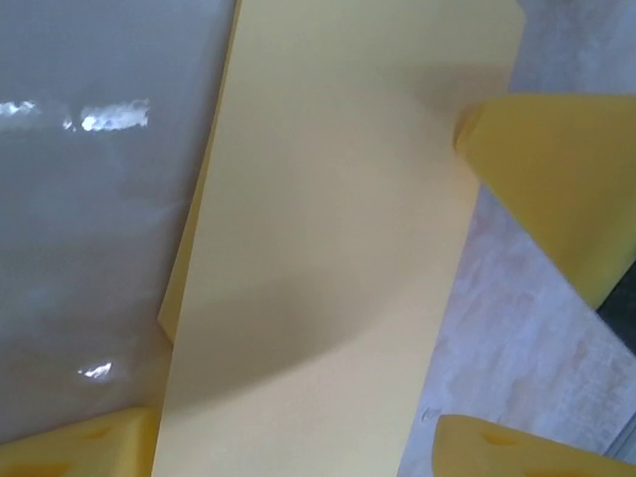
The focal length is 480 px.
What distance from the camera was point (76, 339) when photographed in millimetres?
77

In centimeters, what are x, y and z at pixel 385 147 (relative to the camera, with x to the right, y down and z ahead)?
(1.6, -2.2, 12.0)

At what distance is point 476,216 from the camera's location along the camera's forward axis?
162mm

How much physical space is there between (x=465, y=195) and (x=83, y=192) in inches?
4.47

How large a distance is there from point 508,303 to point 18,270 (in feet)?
0.591

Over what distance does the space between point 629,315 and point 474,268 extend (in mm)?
102

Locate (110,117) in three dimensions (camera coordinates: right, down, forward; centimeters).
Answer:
(-3.2, -1.9, 7.3)

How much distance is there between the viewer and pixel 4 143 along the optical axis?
0.064m

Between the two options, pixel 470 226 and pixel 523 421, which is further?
pixel 523 421

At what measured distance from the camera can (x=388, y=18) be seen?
10.9 centimetres

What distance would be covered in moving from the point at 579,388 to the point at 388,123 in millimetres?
286

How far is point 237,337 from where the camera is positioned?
10.2 centimetres

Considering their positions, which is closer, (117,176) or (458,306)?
(117,176)

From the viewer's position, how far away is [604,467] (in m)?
0.070

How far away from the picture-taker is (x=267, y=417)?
11.4 centimetres

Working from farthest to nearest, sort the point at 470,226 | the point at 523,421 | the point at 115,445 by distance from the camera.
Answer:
the point at 523,421 → the point at 470,226 → the point at 115,445

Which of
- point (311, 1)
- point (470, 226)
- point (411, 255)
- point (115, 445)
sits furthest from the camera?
point (470, 226)

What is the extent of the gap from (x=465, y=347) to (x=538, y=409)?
0.124 metres

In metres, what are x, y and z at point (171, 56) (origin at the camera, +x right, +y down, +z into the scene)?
(-0.024, -0.029, 0.078)

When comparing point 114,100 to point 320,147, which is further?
point 320,147

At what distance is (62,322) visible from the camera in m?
0.075

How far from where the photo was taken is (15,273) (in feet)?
0.225

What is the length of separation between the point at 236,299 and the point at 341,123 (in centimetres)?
4.5
